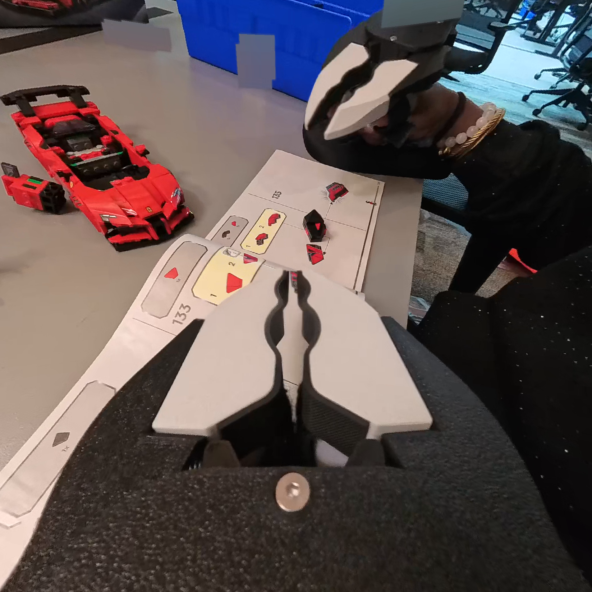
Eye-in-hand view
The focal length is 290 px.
Distance of the small red block located at (x=32, y=194) from the lens? Use inches. No need to be exact. Return JSON. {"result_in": 8}
In terms of distance to the camera, which is greater: the spot at (x=581, y=353) or the spot at (x=499, y=351)? Return JSON. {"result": "spot at (x=499, y=351)"}
Range to the spot at (x=534, y=521)? Use inches. No need to be exact. Return JSON. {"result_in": 2}
In this picture, how far from the camera is the spot at (x=61, y=327)? Use inches. No need to be exact. Return JSON. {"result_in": 7}
How far does the camera sit from the spot at (x=532, y=59)? Use inches. No need to be exact. Return JSON. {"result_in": 156}
